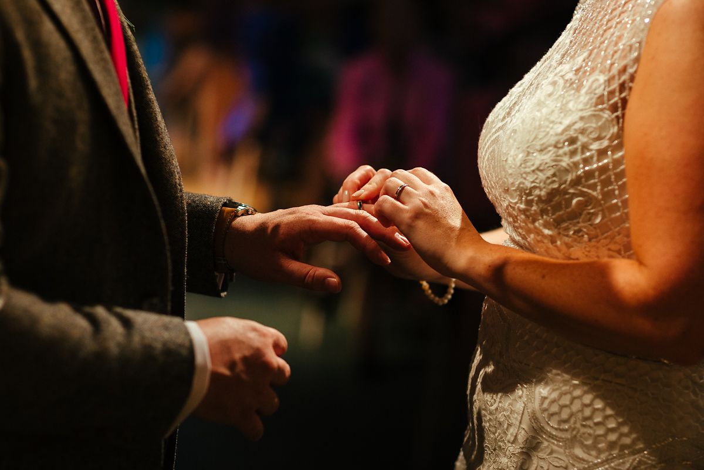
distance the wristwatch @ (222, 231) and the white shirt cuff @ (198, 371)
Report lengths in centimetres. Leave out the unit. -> 31.1
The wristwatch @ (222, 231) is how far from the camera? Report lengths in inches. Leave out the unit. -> 45.2
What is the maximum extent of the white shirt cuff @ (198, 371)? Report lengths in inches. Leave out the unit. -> 3.6
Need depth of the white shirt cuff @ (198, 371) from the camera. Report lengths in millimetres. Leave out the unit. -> 864
